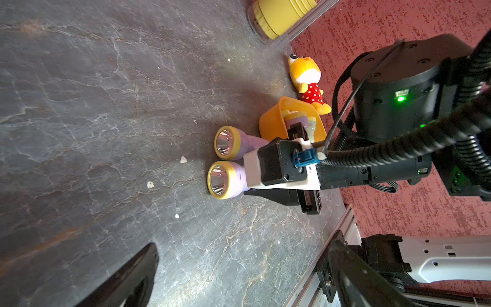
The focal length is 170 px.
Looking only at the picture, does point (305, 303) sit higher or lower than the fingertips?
Lower.
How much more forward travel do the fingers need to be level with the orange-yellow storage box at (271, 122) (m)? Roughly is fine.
0.26 metres.
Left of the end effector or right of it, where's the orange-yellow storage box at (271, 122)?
Right.
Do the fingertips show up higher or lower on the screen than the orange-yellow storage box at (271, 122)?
Lower.
